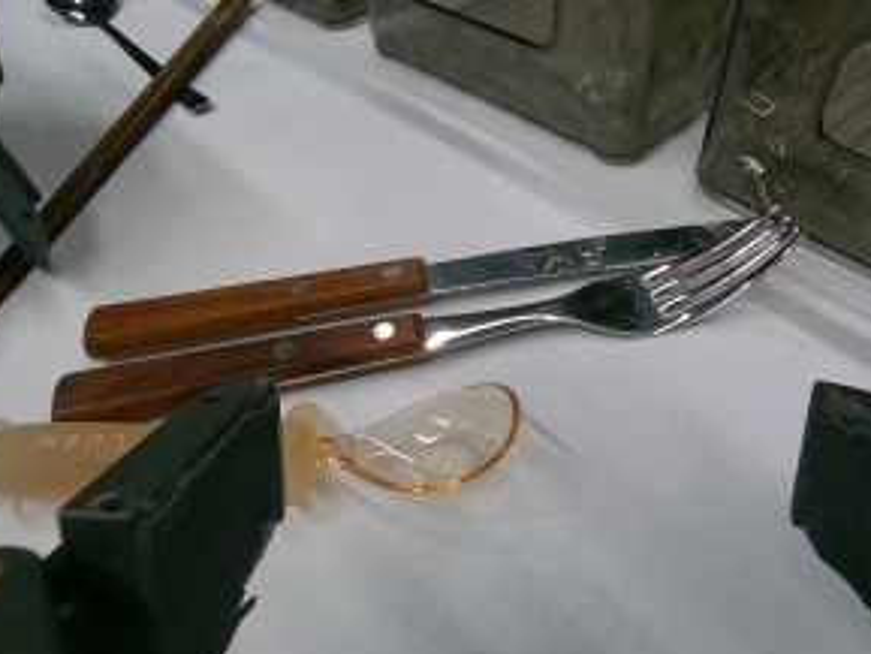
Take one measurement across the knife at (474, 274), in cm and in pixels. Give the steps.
Actual size ≈ 18.7 cm
Endpoints: (86, 335), (733, 235)
Size in pixels = sqrt((733 - 86)^2 + (335 - 235)^2) = 655 px
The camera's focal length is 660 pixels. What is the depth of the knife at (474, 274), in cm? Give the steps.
Distance from the camera = focal length * actual size / size in pixels = 660 * 18.7 / 655 = 18.8 cm
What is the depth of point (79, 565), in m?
0.061
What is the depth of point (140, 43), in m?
0.330
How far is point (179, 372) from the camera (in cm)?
16.7
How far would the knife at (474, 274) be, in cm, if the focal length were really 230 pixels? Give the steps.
Distance from the camera = focal length * actual size / size in pixels = 230 * 18.7 / 655 = 6.6 cm
